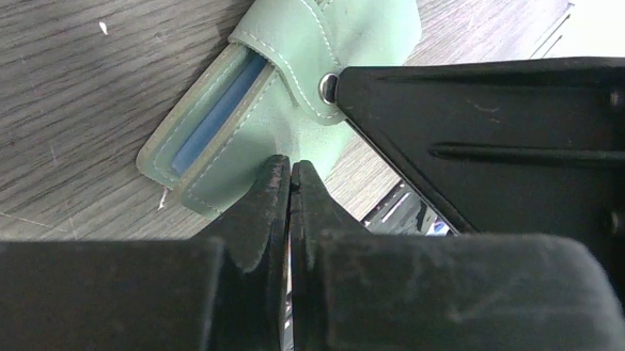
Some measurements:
Input: Does the extended centerline of the gripper come within 1 inch of the strap near (x=280, y=29)? (Y/N)
Output: N
Input: What's the along-axis gap between the gripper tips and the sage-green folding wallet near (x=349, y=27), in inches? No need to be exact. Leave out the unit.
Output: 1
Input: left or right of the jaws: the sage-green folding wallet
Output: right
Input: depth from camera for the strap near (x=280, y=29)
(in inches) No need to be exact. Leave out the unit.
Output: 5
